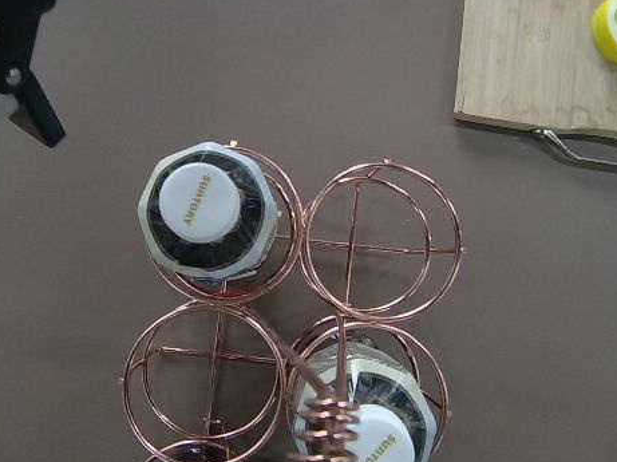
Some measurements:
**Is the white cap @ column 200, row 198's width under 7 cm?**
Yep.

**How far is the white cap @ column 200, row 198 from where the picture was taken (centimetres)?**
26.2

